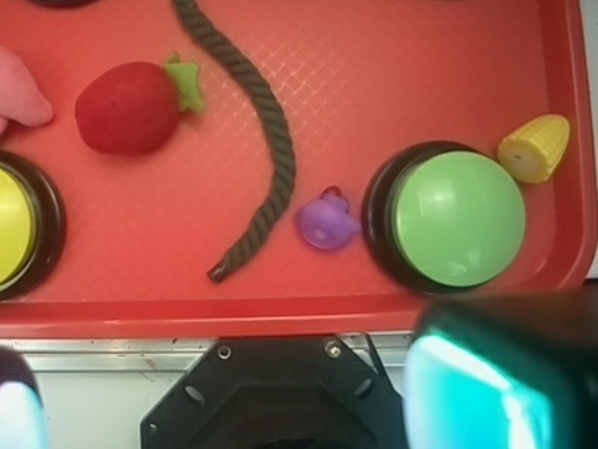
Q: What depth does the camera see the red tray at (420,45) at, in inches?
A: 11.9 inches.
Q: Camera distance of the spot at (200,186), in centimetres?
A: Close to 27.7 centimetres.
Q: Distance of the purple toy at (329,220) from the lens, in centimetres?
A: Somewhere near 26.4 centimetres.
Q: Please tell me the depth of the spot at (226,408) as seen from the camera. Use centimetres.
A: The camera is 25.2 centimetres from the spot at (226,408).
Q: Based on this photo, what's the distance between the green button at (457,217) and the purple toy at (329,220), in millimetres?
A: roughly 67 millimetres
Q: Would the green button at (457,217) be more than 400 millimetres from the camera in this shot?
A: no
